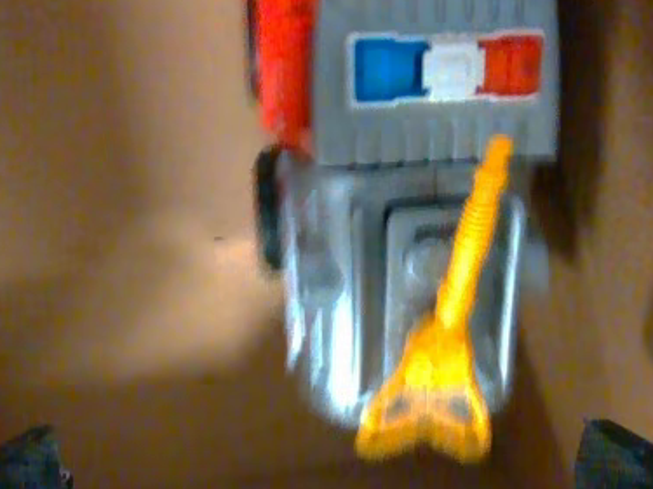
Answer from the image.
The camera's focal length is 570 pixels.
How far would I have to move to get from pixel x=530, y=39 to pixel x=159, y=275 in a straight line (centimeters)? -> 12.3 cm
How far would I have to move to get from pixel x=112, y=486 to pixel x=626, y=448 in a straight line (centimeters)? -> 17.1 cm
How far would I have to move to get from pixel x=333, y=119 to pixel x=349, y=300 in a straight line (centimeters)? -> 2.9 cm
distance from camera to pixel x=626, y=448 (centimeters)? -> 8.2 cm
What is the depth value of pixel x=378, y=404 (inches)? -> 3.7 in
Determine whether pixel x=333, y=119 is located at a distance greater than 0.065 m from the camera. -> yes
